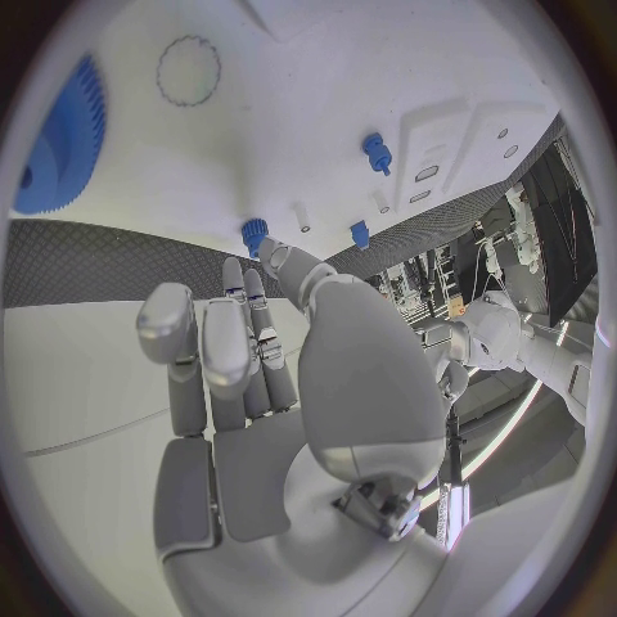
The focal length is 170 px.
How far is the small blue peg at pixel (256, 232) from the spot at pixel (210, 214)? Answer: 3.8 centimetres.
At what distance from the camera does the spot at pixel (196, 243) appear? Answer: 13.4 centimetres.
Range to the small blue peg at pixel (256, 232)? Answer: 13.0 centimetres.
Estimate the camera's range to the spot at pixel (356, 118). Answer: 7.1 centimetres.
